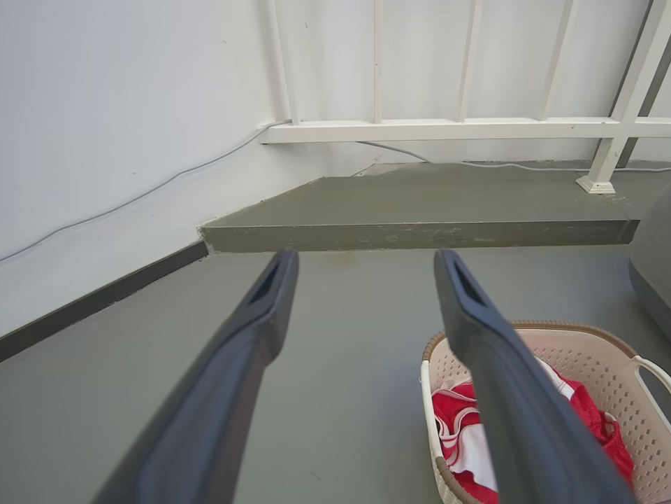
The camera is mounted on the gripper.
[request] I'd like the distance from the camera to the spot at (660, 474). (in centimeters) A rough figure will do. Just the number.
[reply] 35
[request] Is the spot at (532, 287) in front of the spot at (285, 471), as seen from the camera? True or false?
[reply] False.
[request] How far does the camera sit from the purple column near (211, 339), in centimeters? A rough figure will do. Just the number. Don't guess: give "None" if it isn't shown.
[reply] None
